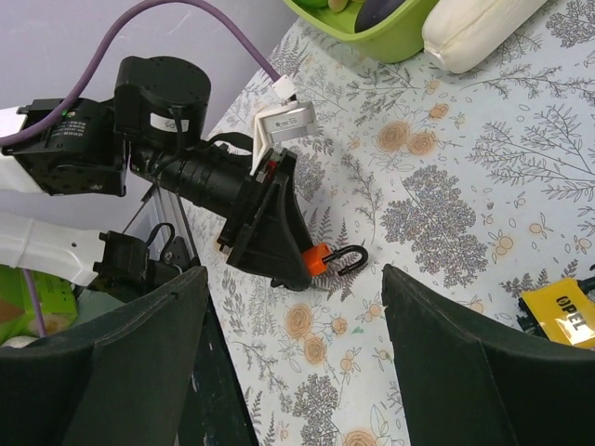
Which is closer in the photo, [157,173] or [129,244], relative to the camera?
[157,173]

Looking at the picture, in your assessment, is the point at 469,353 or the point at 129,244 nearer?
the point at 469,353

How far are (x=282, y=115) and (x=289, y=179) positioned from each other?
91mm

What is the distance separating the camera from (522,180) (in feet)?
1.014

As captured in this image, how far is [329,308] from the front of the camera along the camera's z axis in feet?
1.296

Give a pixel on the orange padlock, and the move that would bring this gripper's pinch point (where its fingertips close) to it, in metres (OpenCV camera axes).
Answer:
(316, 261), offset (0.020, 0.015, 0.216)

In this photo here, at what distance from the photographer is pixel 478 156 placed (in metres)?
0.343

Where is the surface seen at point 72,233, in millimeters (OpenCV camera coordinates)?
(-296, 9, 475)

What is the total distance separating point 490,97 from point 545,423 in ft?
1.219

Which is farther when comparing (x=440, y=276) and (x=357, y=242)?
(x=357, y=242)

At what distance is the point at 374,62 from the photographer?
0.483 meters

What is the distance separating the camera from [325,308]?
1.305 ft

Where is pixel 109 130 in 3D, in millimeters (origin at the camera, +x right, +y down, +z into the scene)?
(-166, -85, 320)

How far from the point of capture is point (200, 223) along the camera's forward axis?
63.5 cm

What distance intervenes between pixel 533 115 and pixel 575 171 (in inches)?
2.64

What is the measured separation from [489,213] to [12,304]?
0.916 metres

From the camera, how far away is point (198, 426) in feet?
1.518

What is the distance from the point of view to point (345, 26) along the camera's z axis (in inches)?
21.43
